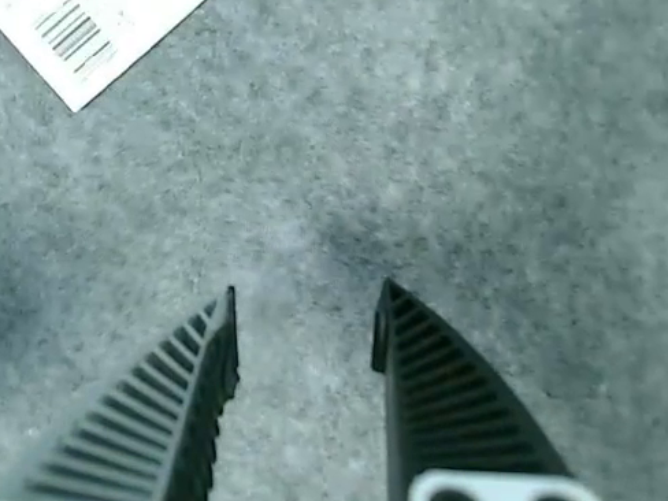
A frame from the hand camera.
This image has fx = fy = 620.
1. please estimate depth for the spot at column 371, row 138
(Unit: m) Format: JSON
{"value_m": 0.163}
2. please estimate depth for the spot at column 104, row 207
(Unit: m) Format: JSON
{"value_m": 0.162}
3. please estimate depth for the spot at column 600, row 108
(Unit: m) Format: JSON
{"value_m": 0.164}
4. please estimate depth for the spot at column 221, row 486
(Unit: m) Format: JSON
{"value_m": 0.180}
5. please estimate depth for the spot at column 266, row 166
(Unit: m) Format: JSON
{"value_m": 0.163}
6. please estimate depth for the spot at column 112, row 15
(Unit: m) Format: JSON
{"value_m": 0.153}
